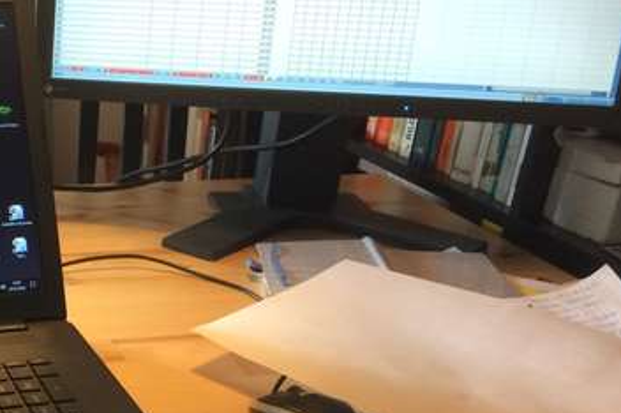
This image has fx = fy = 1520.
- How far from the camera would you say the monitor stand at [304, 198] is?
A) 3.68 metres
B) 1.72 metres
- B) 1.72 metres
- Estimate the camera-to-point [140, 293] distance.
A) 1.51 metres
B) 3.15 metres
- A) 1.51 metres
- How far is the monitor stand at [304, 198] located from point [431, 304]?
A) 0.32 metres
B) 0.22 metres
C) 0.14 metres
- A) 0.32 metres
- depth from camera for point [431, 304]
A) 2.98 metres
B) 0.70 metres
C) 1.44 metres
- C) 1.44 metres
